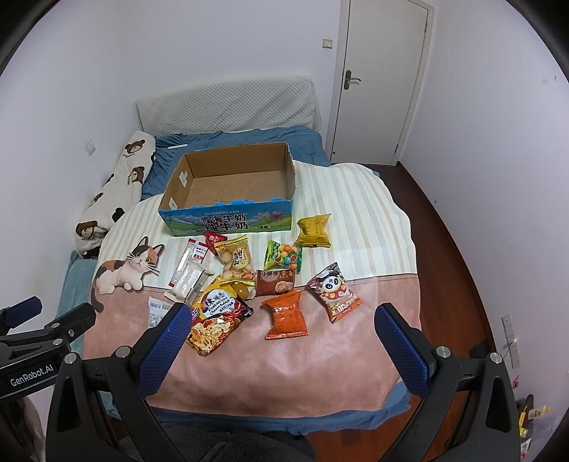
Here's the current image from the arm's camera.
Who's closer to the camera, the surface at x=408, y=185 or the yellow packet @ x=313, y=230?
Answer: yellow packet @ x=313, y=230
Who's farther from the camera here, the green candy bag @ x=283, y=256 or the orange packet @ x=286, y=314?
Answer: green candy bag
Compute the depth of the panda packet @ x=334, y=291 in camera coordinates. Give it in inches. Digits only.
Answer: 16
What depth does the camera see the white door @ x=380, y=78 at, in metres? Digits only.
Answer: 1.38
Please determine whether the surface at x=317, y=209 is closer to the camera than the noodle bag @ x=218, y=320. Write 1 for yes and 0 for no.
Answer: 0
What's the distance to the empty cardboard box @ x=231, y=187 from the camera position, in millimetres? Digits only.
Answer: 630
